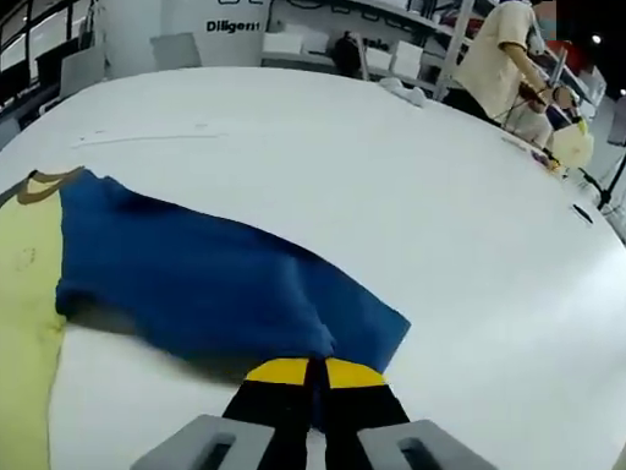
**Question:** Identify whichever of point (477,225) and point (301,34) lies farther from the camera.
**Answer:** point (301,34)

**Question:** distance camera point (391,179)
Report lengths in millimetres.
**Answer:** ~298 millimeters

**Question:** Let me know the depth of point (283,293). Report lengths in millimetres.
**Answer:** ~154 millimeters

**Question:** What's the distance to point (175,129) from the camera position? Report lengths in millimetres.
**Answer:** ~317 millimeters

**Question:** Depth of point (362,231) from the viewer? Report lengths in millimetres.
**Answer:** ~221 millimeters

